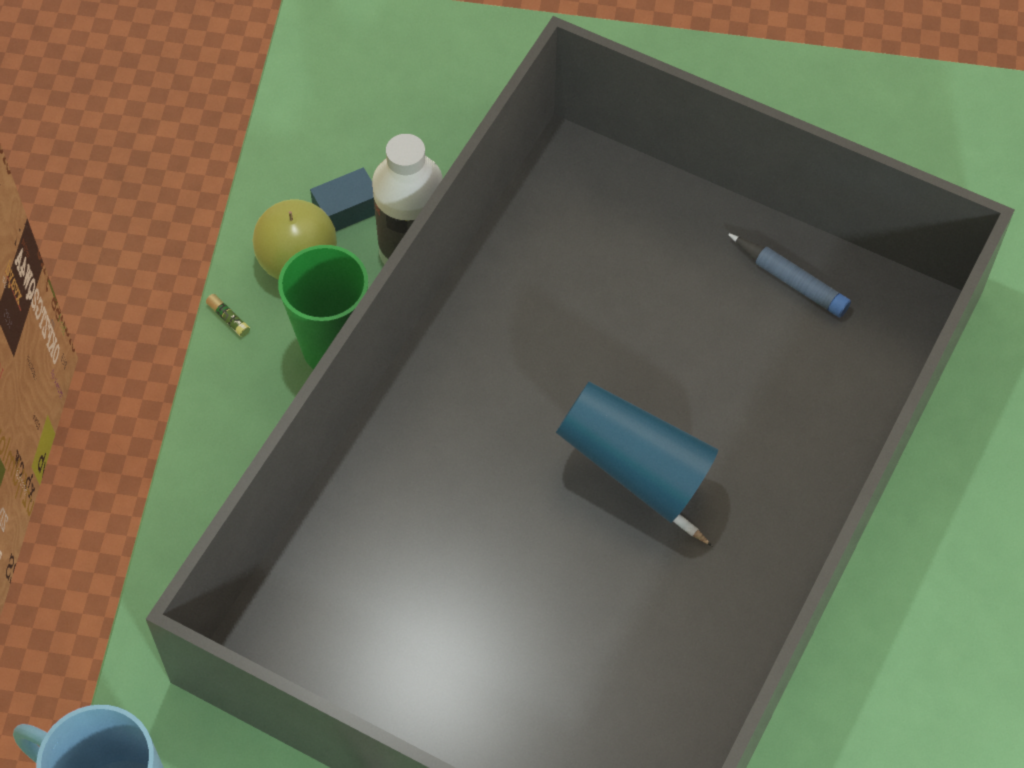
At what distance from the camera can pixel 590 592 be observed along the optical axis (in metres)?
1.517

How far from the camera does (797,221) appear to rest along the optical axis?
168.3 cm

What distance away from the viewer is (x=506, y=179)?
1.689 metres

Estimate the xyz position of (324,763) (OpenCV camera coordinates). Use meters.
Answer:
(-0.135, 0.273, 1.451)

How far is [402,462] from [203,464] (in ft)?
0.509

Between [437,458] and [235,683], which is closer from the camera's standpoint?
[235,683]

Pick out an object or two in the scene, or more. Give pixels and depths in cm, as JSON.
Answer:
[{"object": "cup", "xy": [638, 449], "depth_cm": 149.3}, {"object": "marker", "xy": [795, 277], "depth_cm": 163.7}]

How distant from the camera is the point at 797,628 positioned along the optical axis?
137.8 centimetres

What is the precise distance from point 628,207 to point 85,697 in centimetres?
98.9

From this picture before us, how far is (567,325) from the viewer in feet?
5.355

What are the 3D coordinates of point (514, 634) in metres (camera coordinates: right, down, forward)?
(0.002, 0.186, 1.500)

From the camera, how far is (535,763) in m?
1.451

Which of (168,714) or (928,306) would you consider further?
(928,306)

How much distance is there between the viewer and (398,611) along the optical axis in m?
1.509

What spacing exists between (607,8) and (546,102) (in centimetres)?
114.9

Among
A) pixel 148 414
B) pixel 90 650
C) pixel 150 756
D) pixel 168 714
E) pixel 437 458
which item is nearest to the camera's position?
pixel 150 756

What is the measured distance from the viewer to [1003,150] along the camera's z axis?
172.4cm

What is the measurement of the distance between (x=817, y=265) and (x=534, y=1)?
4.103ft
